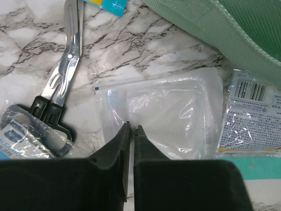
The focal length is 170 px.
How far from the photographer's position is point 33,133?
0.14 m

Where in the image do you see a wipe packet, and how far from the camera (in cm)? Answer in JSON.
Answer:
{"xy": [26, 137], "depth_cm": 14.3}

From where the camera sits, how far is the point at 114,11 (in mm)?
139

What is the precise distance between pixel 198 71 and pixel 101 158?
4.62 inches

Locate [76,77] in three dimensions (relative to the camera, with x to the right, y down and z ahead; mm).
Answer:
(-58, -27, 151)

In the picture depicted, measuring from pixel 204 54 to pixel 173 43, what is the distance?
0.03 metres

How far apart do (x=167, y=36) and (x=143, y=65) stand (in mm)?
32

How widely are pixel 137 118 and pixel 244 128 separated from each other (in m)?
0.09

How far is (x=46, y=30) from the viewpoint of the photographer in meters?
0.14

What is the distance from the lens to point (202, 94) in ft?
0.51

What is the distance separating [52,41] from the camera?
0.473 feet

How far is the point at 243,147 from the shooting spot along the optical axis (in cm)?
15.3

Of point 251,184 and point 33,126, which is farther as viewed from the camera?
point 251,184

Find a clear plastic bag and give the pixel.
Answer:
(162, 114)

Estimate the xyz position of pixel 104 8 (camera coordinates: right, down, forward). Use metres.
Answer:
(-0.030, -0.079, 0.137)

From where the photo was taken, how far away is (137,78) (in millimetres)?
154

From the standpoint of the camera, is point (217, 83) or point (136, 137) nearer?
point (136, 137)

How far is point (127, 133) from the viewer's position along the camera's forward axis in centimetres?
12.0
